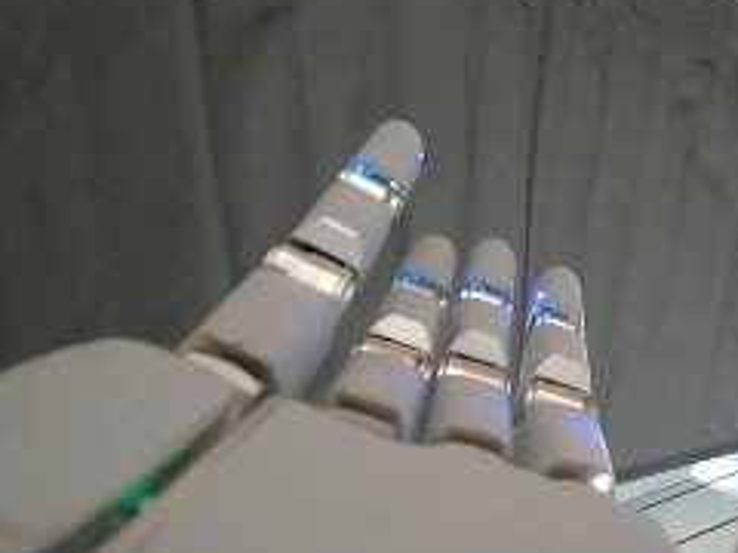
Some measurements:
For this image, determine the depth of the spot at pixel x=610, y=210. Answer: 95.8 centimeters, roughly.
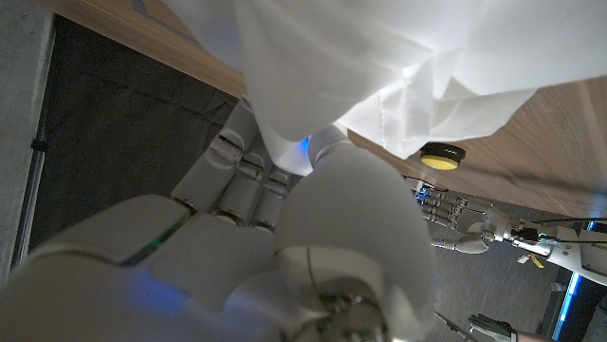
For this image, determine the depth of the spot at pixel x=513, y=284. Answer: 169.8 centimeters, roughly.
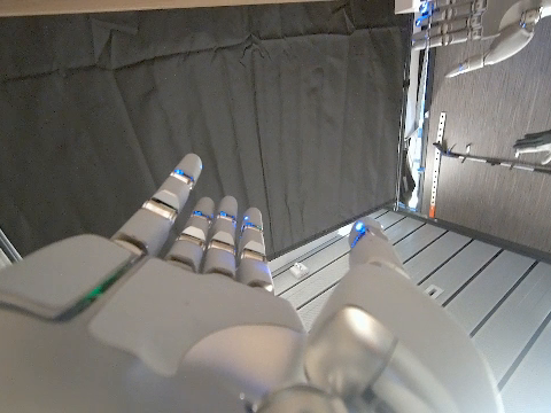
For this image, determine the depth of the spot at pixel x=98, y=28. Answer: 57.7 centimeters, roughly.
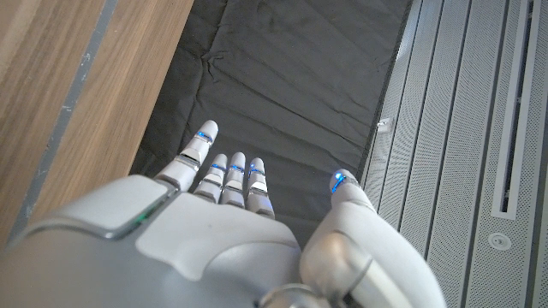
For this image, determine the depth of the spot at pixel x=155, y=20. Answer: 35.1 centimeters, roughly.
